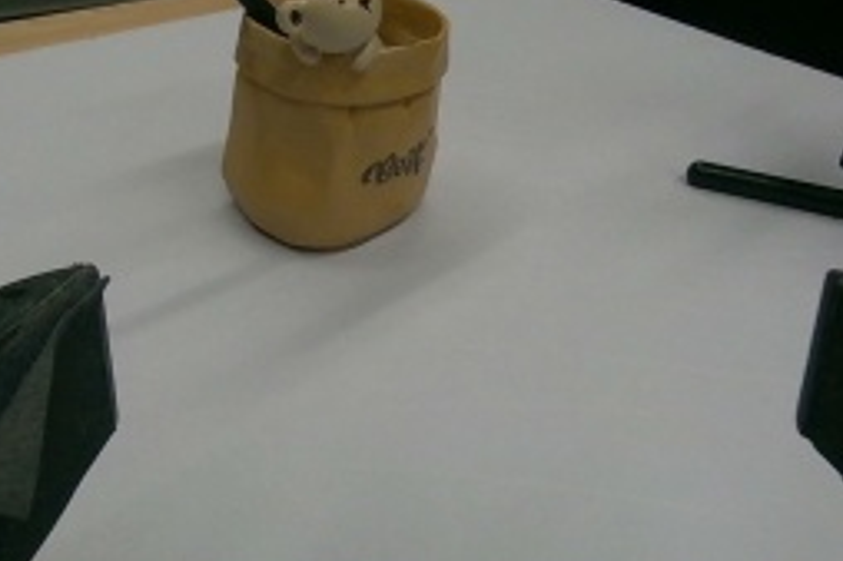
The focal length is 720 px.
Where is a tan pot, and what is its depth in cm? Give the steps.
Pixel: (333, 134)
Edge pixels: (233, 105), (437, 130)
Span in the image = sqrt((437 - 233)**2 + (130 - 105)**2) = 206 px
True span ~ 7.7 cm
Depth = focal length * true span / span in the image = 720 * 7.7 / 206 = 26.9 cm
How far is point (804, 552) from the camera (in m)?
0.193
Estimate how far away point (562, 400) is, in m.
0.228
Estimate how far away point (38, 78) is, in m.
0.368
